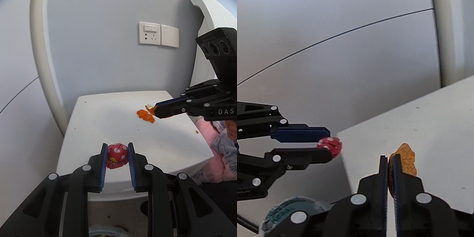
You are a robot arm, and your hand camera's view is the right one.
Checking: how far is the table at 468,128 from pixel 275,124 (cm)? -> 26.2 cm
Checking: how far is pixel 249,30 from pixel 387,38 (cm)? -> 29.7 cm
Checking: how far is pixel 381,104 from pixel 395,104 (cm)? -> 4.0 cm
